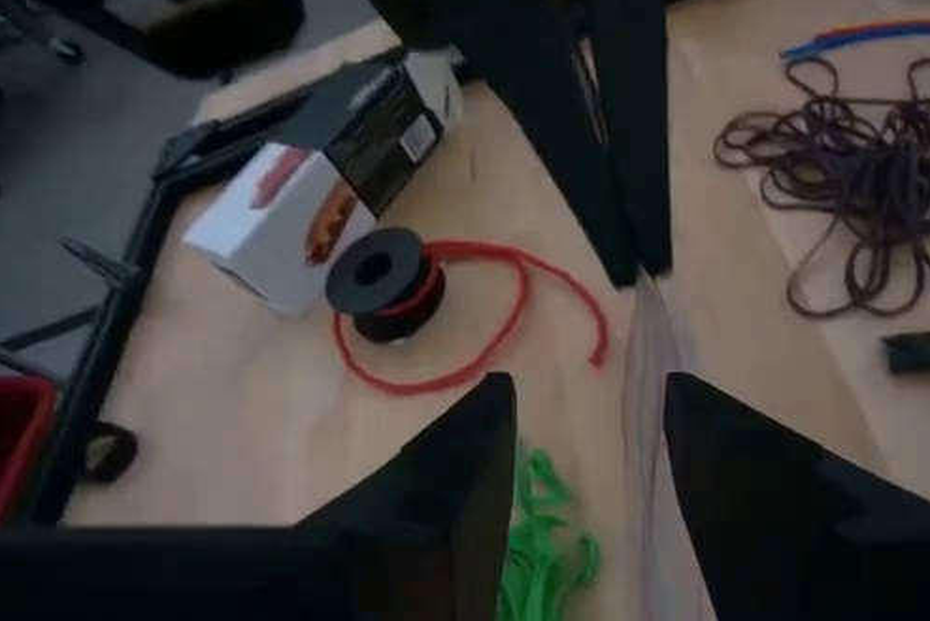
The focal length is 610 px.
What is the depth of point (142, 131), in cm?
244.0
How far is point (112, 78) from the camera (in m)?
2.929
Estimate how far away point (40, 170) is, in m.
2.548
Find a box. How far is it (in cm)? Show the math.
Location: (310, 191)
Edges: (285, 123), (387, 206)
Span in pixels = √((387 − 285)² + (206 − 123)²) = 132 px
Real span ≈ 9.0 cm
Distance from the camera = focal length × real span / span in pixels = 610 × 9.0 / 132 = 41.6 cm
